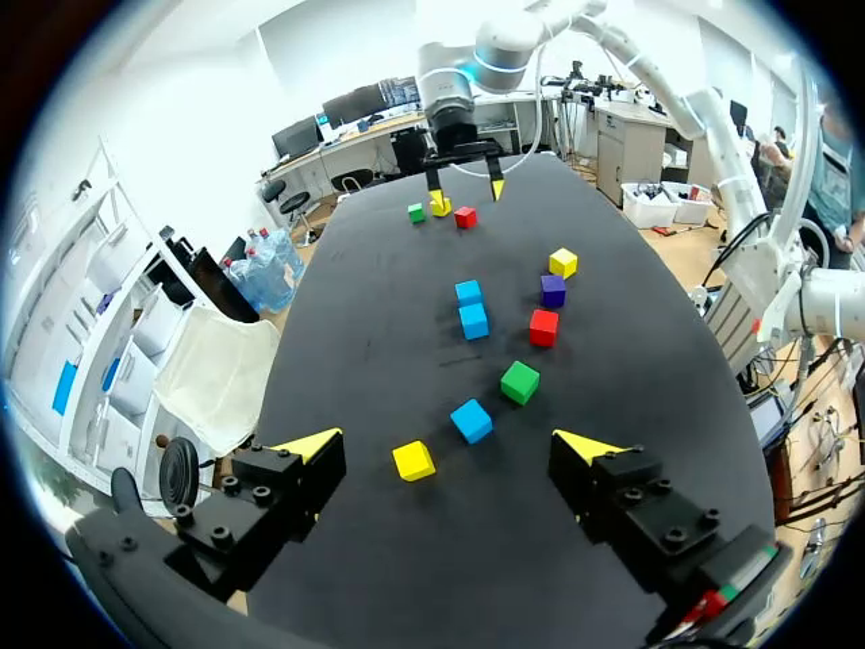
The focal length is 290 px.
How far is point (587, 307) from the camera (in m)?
0.35
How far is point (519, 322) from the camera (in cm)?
36.3
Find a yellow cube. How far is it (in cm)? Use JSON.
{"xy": [415, 461], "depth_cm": 25.1}
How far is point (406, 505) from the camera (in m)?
0.25
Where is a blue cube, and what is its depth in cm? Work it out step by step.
Position in the image: (472, 421)
Opposite edges: (458, 432), (485, 411)
Size in the image = √((485 − 458)² + (432 − 411)²) = 34 px
Actual size ≈ 3.3 cm
Distance = focal length × actual size / size in the image = 290 × 3.3 / 34 = 28.1 cm
